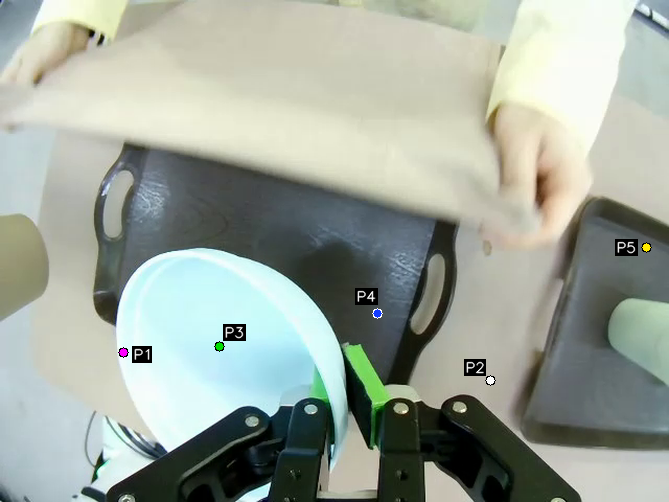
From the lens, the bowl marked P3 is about 17 cm away.
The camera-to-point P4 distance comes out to 40 cm.
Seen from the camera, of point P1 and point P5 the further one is point P5.
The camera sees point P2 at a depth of 39 cm.
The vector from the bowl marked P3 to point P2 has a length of 33 cm.
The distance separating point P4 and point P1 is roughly 28 cm.
